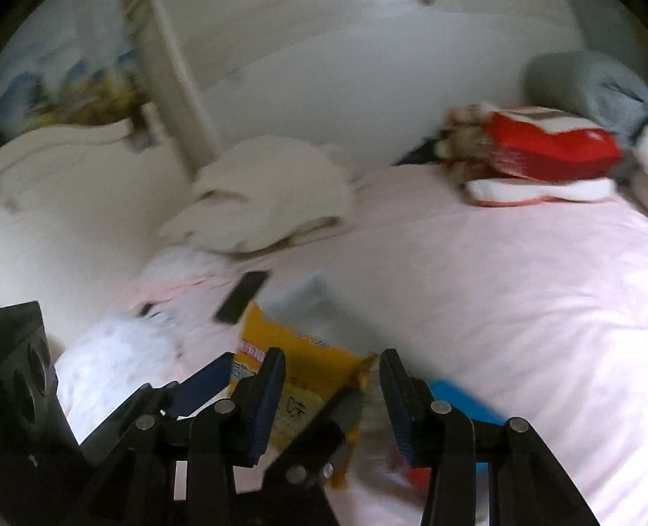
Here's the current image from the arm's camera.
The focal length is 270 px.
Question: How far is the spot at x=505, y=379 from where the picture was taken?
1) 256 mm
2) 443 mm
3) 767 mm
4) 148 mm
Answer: 1)

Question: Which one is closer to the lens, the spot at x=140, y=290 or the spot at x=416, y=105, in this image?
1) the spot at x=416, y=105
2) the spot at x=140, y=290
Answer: 2)

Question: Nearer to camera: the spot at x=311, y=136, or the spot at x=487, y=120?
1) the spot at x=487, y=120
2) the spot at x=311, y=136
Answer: 1)

